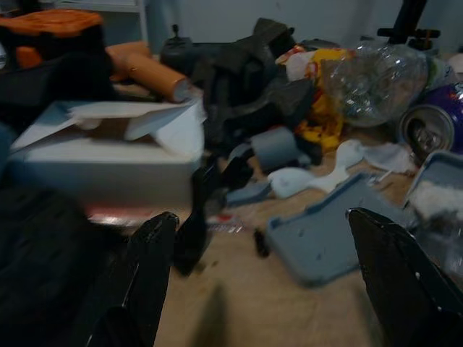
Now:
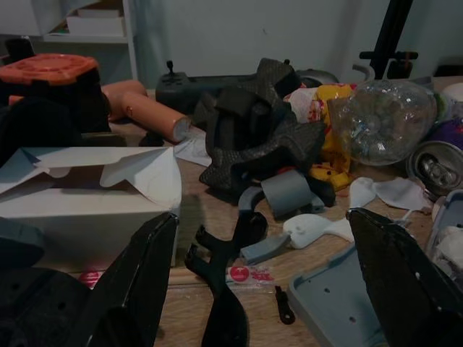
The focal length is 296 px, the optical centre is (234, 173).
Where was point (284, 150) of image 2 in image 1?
[274, 106]
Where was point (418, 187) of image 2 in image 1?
[405, 152]
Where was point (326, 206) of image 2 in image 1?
[313, 164]
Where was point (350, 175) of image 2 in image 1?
[341, 138]
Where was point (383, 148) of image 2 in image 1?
[370, 108]
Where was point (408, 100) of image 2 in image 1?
[398, 61]
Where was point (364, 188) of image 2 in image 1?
[351, 150]
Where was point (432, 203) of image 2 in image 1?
[417, 167]
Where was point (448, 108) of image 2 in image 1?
[440, 73]
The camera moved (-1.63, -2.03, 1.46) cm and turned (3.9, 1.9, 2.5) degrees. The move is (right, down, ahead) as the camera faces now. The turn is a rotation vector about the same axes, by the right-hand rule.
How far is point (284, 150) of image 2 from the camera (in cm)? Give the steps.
Match in image 1: (274, 106)
Lens distortion: small
With the camera's turn undone = (274, 106) rotated by (-3.9, -1.9, -2.5) degrees = (261, 126)
Shift in y = 126 - 150 = -24 px
Pixels from centre = 126 - 173 = -47 px
Depth = (focal length * move down - pixels from centre * move ahead) / shift = (296 * (-2.03) - (-47) * 1.46) / (-24) = (-600.88 - (-68.62)) / (-24) = -532.26 / (-24) = 22.2 cm
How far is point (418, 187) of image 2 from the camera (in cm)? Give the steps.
Match in image 1: (405, 152)
Lens distortion: small
With the camera's turn undone = (405, 152) rotated by (-3.9, -1.9, -2.5) degrees = (391, 165)
Shift in x = 391 - 418 = -27 px
Pixels from centre = 391 - 234 = 157 px
Depth = (focal length * move right - pixels from centre * move ahead) / shift = (296 * (-1.63) - 157 * 1.46) / (-27) = (-482.48 - 229.22) / (-27) = -711.7 / (-27) = 26.4 cm
